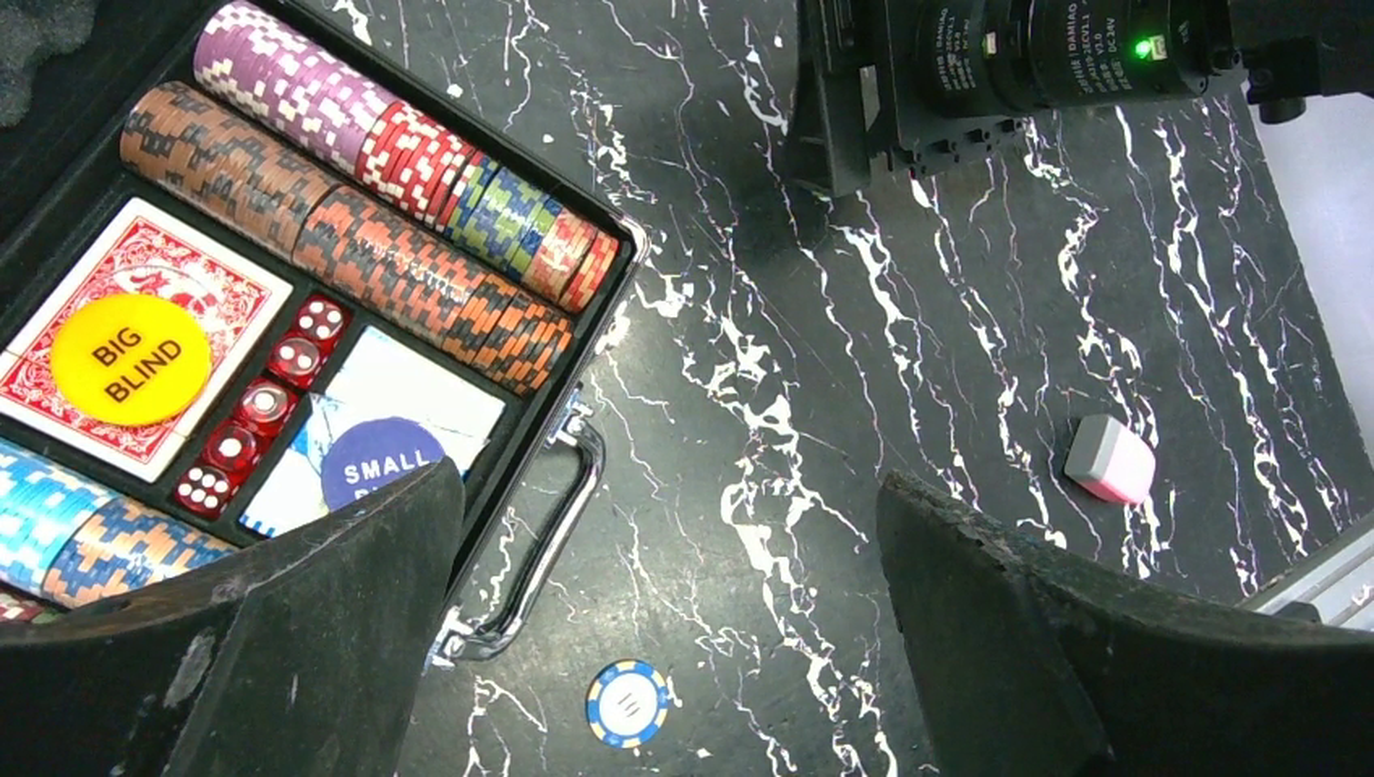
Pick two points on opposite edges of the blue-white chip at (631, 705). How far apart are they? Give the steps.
True size ≈ 3.9 cm
Edges: (592, 686), (662, 721)
Size in the image = √((662 - 592)² + (721 - 686)²) = 78 px
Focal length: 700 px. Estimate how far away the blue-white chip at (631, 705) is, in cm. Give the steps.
Depth = focal length · true size / size in the image = 700 · 3.9 / 78 = 35.0 cm
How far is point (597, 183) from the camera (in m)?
0.358
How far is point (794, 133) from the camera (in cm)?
35.2
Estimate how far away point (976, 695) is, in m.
0.100
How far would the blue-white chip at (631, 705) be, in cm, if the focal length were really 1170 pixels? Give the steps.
Depth = focal length · true size / size in the image = 1170 · 3.9 / 78 = 58.5 cm
